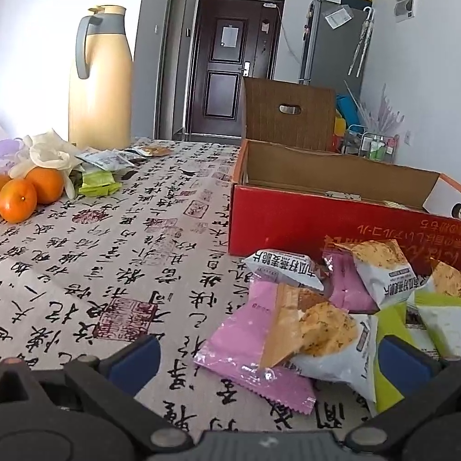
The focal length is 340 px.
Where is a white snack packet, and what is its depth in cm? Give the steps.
Location: (273, 266)
Edges: (244, 260), (316, 274)
Size in pixels = sqrt((316 - 244)^2 + (274 - 260)^2) = 73 px
Actual size ≈ 5.6 cm
Depth = focal length * actual size / size in pixels = 340 * 5.6 / 73 = 26.1 cm
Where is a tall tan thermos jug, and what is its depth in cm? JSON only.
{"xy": [101, 80], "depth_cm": 54.2}
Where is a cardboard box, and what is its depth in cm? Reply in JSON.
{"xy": [284, 208], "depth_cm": 30.1}
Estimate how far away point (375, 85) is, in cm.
253.0
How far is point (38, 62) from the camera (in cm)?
214.5
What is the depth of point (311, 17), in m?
2.646
